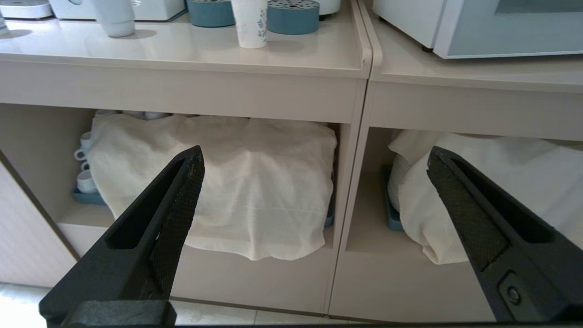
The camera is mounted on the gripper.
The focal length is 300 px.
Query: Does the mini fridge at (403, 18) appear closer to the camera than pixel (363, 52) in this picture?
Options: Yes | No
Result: No
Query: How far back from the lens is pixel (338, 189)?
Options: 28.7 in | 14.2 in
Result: 28.7 in
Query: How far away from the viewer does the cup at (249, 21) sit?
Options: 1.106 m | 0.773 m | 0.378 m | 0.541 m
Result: 0.541 m
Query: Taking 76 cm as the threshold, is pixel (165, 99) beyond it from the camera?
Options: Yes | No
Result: No
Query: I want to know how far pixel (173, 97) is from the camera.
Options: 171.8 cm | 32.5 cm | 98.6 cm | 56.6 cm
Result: 56.6 cm
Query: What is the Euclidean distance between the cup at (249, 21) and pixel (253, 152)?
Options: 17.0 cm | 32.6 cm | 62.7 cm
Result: 32.6 cm
